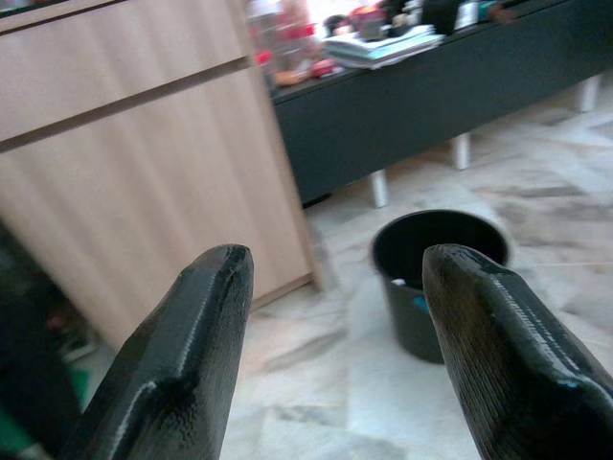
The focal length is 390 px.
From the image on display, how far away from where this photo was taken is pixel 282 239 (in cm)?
100.6

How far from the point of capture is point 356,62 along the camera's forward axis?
1064 mm

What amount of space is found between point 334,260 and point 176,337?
119.6cm

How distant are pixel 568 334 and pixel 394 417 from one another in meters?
0.857

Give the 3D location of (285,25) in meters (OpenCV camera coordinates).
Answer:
(-0.064, -0.530, 1.025)

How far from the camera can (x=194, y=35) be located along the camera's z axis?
0.720 metres

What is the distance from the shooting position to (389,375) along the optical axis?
35.05 inches

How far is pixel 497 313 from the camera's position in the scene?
67 mm

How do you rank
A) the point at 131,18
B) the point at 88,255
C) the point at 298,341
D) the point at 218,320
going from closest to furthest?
1. the point at 218,320
2. the point at 131,18
3. the point at 88,255
4. the point at 298,341

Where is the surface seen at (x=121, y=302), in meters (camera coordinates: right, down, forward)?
(-0.440, 0.175, 0.905)

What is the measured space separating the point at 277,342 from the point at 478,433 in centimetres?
99.8

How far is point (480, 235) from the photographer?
862 millimetres

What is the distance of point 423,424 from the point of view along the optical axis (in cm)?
79.5

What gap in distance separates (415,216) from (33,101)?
788 mm

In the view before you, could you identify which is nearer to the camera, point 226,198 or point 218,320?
point 218,320

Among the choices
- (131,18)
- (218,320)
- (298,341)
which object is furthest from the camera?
(298,341)

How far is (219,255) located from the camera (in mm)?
87

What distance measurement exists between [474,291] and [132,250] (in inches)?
35.22

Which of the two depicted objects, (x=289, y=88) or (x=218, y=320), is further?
(x=289, y=88)

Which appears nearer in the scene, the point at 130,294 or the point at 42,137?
the point at 42,137

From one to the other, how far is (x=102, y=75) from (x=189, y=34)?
0.559 feet

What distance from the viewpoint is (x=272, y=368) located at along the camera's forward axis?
0.969m

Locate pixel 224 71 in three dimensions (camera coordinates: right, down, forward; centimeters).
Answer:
(-17.0, -31.0, 77.7)
